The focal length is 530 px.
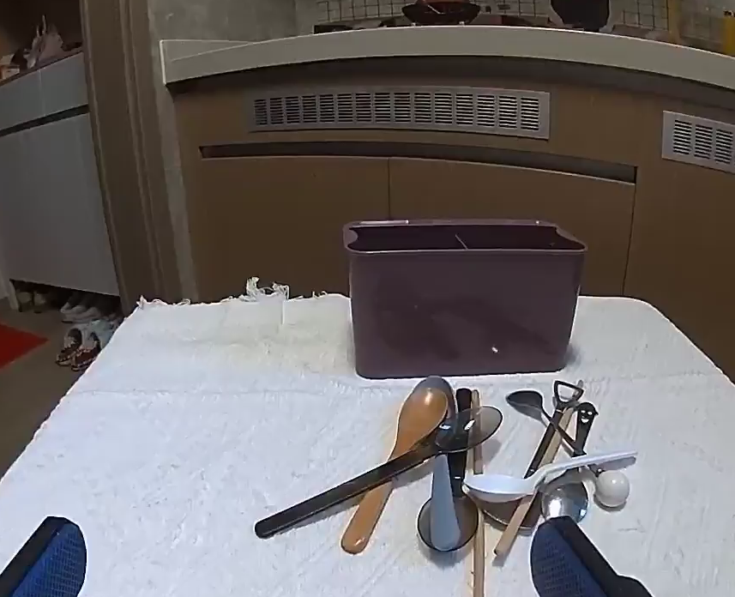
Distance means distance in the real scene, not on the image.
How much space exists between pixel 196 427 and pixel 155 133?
90.8cm

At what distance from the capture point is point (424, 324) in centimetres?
39.7

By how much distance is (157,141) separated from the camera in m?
1.066

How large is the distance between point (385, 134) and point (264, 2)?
75.7 centimetres

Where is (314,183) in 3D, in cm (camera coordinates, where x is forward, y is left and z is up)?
(103.4, 10.2, 23.1)

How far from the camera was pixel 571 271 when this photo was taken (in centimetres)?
38.8

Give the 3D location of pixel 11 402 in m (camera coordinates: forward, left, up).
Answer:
(1.285, 1.050, -0.283)

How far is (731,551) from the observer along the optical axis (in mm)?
228

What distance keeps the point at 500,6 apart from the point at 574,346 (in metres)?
1.169

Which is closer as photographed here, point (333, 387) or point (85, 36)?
point (333, 387)

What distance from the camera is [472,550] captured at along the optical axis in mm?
251

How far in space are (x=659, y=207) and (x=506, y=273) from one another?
57.1 cm

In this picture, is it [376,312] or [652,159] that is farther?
[652,159]

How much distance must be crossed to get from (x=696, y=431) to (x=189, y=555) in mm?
362

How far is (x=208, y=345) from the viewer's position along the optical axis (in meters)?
0.466

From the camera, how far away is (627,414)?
1.185 ft

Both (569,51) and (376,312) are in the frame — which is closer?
(376,312)

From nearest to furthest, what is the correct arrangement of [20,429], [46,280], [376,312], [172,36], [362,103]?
[376,312], [362,103], [172,36], [20,429], [46,280]

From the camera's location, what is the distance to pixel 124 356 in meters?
0.455

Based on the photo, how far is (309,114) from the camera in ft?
3.220

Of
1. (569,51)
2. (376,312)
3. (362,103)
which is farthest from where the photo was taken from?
(362,103)

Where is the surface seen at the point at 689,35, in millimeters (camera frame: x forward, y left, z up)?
(1049, -834, 695)

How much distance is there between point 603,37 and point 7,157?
6.588 feet
